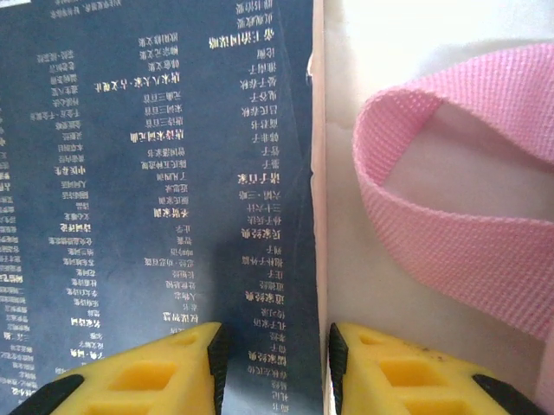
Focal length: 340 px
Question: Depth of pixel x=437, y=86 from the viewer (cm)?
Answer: approx. 7.5 centimetres

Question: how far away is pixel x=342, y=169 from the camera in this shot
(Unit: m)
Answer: approx. 0.088 metres

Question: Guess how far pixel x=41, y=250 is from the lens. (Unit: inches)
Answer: approx. 4.2 inches

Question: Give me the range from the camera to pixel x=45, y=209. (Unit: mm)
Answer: approx. 103 millimetres

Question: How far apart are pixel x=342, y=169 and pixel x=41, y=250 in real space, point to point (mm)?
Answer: approx. 95 millimetres

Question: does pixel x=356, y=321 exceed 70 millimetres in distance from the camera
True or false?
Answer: true

